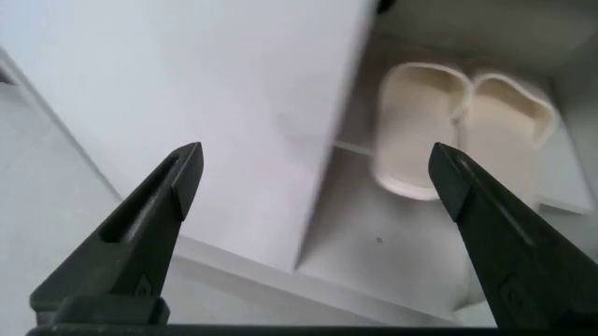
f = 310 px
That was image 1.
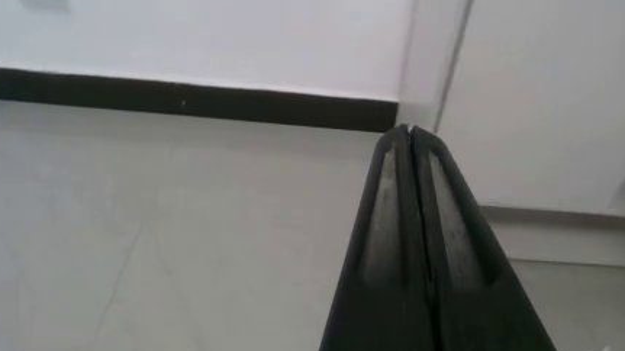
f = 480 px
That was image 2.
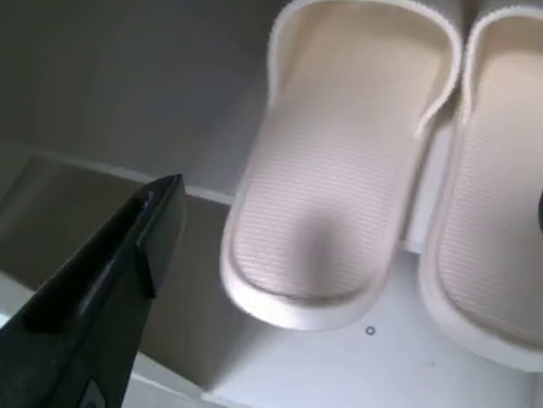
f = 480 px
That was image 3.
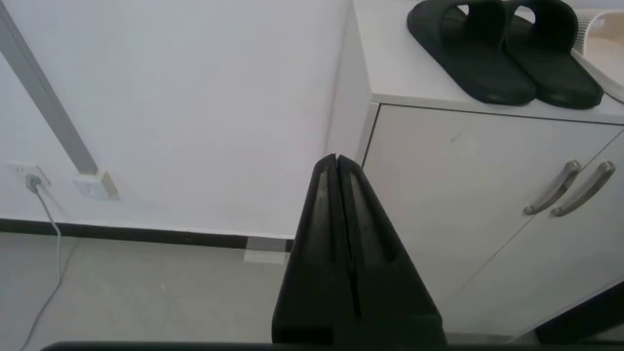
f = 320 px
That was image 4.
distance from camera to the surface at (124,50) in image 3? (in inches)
About 10.7 inches.

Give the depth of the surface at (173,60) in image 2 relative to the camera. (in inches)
It's roughly 27.0 inches from the lens.

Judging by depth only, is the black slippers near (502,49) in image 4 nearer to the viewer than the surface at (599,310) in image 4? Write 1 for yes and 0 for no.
1

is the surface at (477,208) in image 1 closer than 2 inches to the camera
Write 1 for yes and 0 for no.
0

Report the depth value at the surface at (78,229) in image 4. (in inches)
About 30.9 inches from the camera.

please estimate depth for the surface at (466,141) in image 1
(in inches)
Close to 11.7 inches.

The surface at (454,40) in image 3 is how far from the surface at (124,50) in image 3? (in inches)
Somewhere around 6.8 inches.

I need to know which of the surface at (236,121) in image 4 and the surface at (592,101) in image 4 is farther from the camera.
It's the surface at (236,121) in image 4.

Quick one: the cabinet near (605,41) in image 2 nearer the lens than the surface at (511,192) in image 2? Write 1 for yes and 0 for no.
1

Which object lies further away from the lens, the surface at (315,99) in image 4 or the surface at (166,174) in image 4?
The surface at (166,174) in image 4, I'd say.

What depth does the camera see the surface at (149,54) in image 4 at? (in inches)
Its depth is about 18.2 inches.

